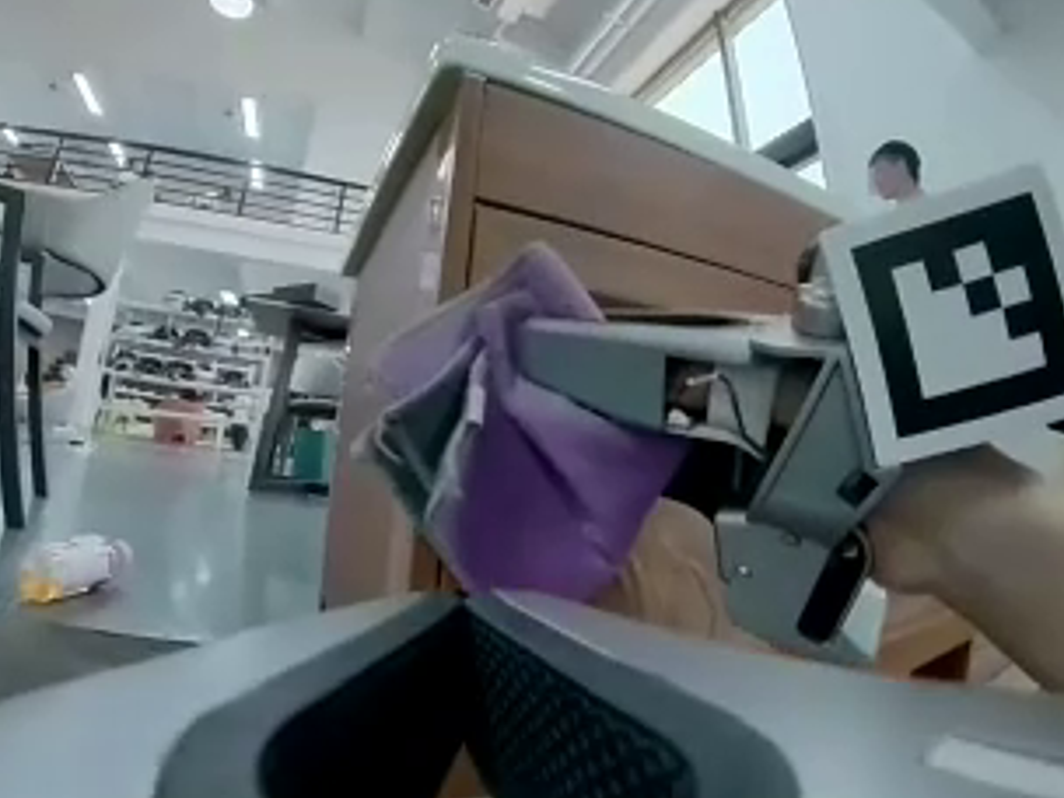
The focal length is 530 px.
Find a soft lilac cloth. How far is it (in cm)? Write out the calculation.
Position in the image: (544, 505)
Opposite edges: (439, 312), (614, 574)
Size in the image = sqrt((614 - 439)^2 + (574 - 312)^2) = 315 px
Real size: about 13.4 cm
Distance = focal length * real size / size in the image = 530 * 13.4 / 315 = 22.5 cm
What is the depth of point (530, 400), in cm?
21.2
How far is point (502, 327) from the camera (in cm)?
21.9
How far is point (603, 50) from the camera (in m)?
5.668
